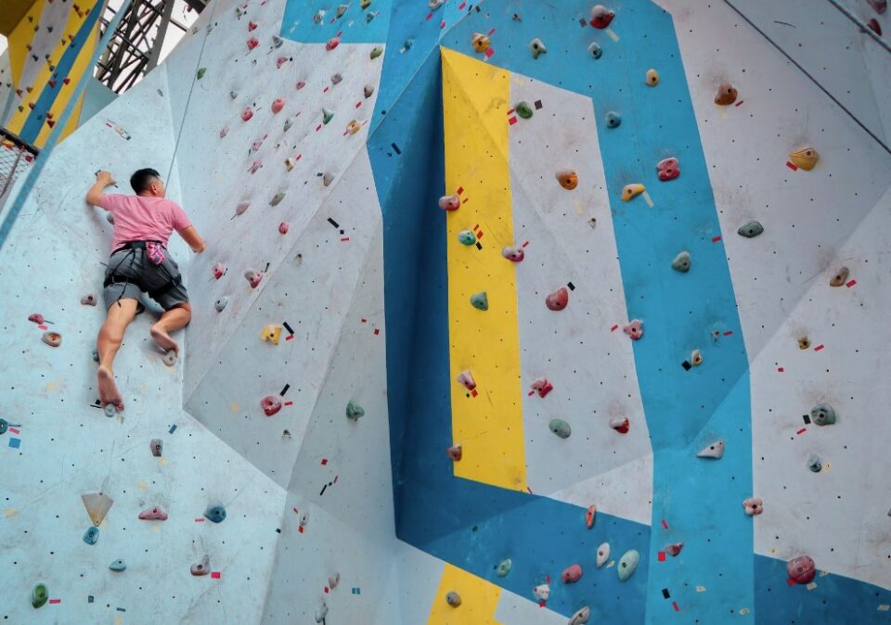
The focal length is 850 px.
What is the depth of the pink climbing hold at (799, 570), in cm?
284.8
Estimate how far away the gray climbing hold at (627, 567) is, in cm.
313.3
